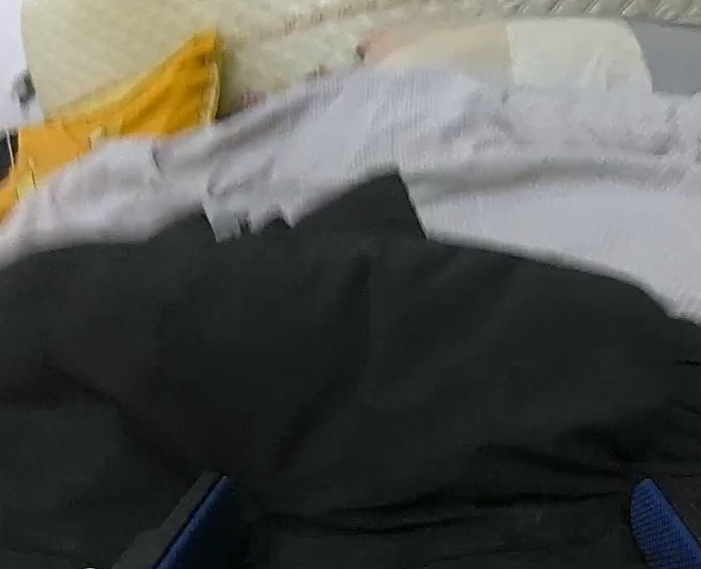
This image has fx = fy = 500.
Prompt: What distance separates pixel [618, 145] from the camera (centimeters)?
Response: 36.6 centimeters.

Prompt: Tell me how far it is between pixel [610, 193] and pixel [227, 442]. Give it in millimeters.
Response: 315 millimeters.

